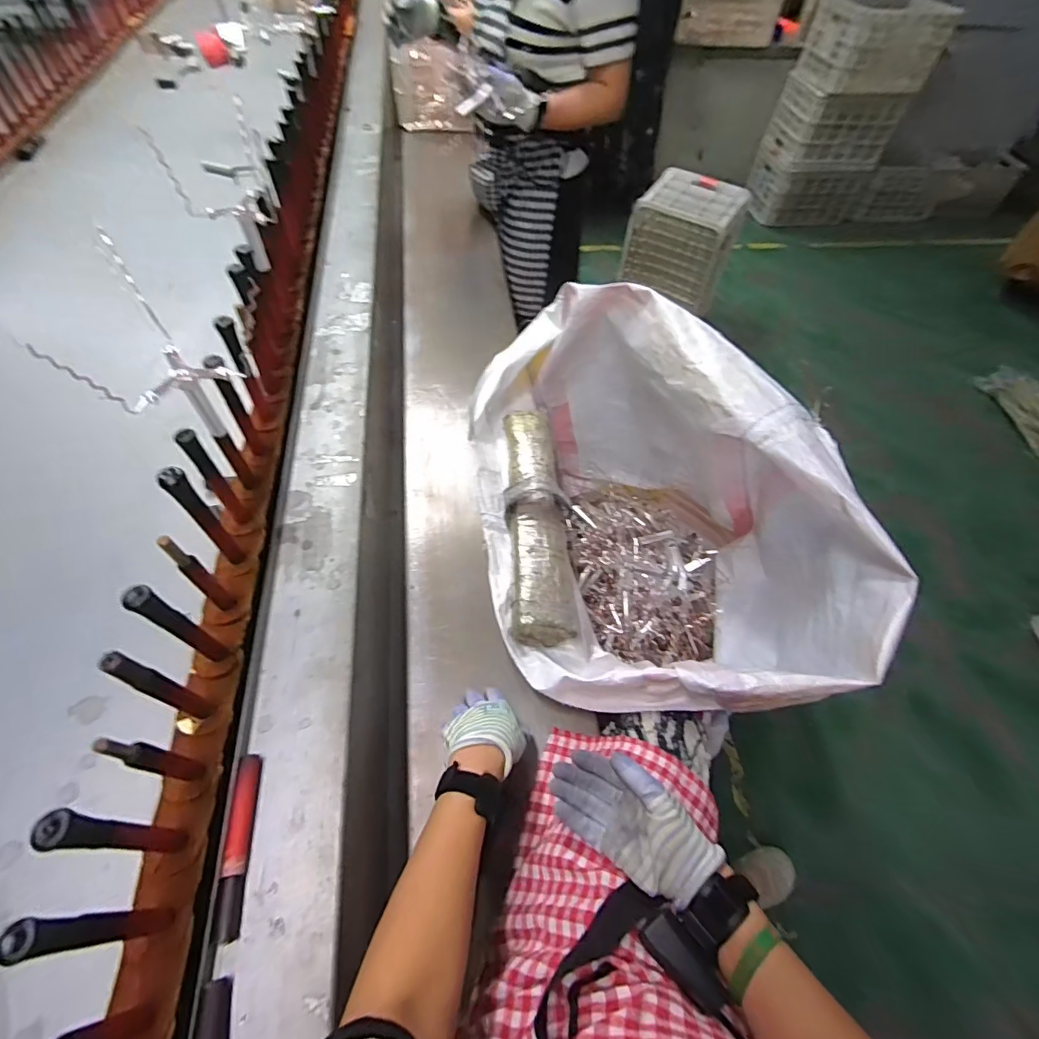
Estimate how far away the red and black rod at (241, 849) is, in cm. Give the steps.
Endpoints: (250, 755), (224, 943)
True size ≈ 15.9 cm
Size in pixels = √((250 - 224)² + (943 - 755)²) = 190 px
Focal length ≈ 500 px
Distance = focal length × true size / size in pixels = 500 × 15.9 / 190 = 41.8 cm
